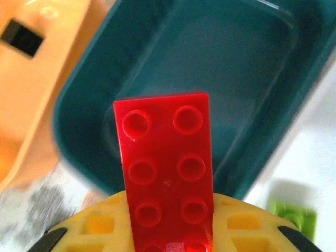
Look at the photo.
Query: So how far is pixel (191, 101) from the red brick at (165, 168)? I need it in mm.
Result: 23
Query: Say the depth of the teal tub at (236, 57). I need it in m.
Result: 0.211
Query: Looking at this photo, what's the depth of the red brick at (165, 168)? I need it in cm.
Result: 6.5
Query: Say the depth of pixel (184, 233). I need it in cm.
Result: 6.9
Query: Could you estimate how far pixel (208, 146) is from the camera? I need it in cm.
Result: 6.4
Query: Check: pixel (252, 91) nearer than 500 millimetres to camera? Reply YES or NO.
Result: YES
